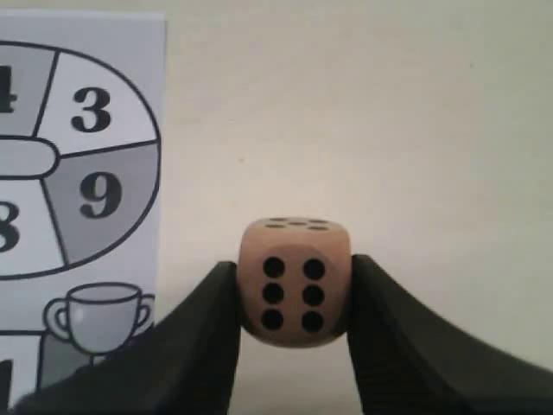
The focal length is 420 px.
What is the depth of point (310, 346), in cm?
11.0
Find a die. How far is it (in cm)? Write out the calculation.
Pixel: (295, 259)
Edge pixels: (237, 282), (351, 282)
Size in pixels = 351 − 237 = 114 px
Actual size ≈ 2.9 cm
Distance from the camera = focal length × actual size ÷ size in pixels = 420 × 2.9 ÷ 114 = 10.7 cm
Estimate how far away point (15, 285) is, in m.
0.197
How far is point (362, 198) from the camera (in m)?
0.222
